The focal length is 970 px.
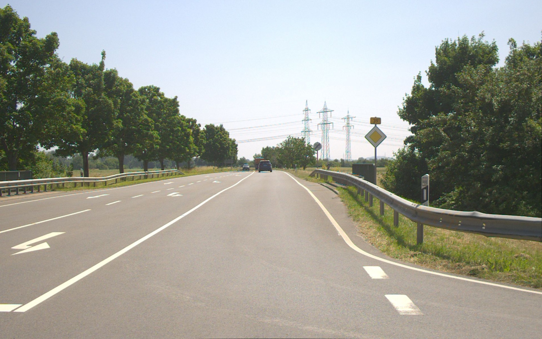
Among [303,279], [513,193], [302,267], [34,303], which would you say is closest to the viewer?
[34,303]

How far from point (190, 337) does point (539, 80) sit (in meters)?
31.1

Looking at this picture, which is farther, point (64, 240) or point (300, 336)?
point (64, 240)

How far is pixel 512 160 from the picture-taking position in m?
36.5

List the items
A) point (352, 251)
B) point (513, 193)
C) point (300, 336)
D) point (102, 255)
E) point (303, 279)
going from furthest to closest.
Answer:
point (513, 193), point (352, 251), point (102, 255), point (303, 279), point (300, 336)

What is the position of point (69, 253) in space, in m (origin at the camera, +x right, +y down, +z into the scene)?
(-3.26, 1.42, 15.82)

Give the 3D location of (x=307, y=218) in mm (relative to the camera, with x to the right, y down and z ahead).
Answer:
(969, 1336, 24640)

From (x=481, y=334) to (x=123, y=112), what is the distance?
61065mm

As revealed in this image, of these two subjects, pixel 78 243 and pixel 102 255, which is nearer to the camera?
pixel 102 255

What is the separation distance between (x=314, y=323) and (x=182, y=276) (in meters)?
3.92

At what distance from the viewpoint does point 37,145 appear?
52.9m

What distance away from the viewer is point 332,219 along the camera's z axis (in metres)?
24.5

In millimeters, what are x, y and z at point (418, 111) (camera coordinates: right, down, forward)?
(8654, -3126, 56034)

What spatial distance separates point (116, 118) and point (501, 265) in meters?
56.5

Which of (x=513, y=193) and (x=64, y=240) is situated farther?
(x=513, y=193)

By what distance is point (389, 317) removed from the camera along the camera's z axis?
9664 mm

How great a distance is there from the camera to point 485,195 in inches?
1419

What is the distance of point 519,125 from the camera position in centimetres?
3774

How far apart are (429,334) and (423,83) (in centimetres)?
4904

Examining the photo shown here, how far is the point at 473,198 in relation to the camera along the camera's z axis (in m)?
39.6

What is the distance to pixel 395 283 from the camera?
12436 millimetres

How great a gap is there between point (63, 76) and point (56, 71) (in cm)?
379

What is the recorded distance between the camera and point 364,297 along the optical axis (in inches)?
436
